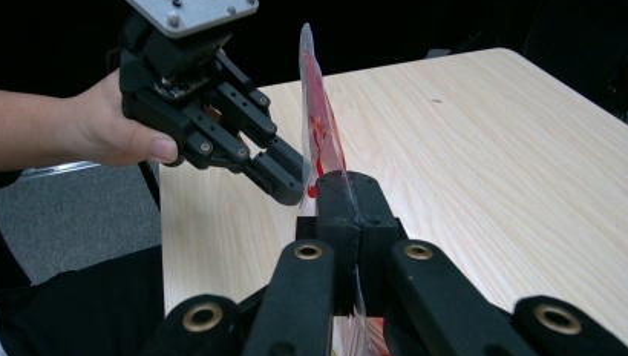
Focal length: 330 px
<question>what is distance between the spot at pixel (x=89, y=243) and the spot at pixel (x=532, y=290)
[m]</question>
<answer>1.151</answer>
<question>From the camera, how far is the spot at pixel (x=201, y=137)? [m]</question>
<answer>0.208</answer>
<question>Measure the straight-line distance from the spot at pixel (x=201, y=137) to the spot at pixel (x=490, y=66). [m]</question>
<answer>0.517</answer>
<question>Say whether the spot at pixel (x=446, y=207) sits closer to the lens than the spot at pixel (x=490, y=66) does. (yes/no)</question>
<answer>Yes.</answer>
<question>Determine whether the spot at pixel (x=532, y=290) is located at a distance greater than 0.1 m from the camera. (yes/no)</question>
<answer>Yes.</answer>
<question>What distance separates the spot at pixel (x=92, y=178) from the spot at pixel (x=376, y=95)? [m]</question>
<answer>1.140</answer>
<question>Depth of the spot at pixel (x=92, y=178) from the viewer? [m]</question>
<answer>1.191</answer>
<question>distance from camera to the spot at pixel (x=376, y=95)? [m]</question>
<answer>0.483</answer>
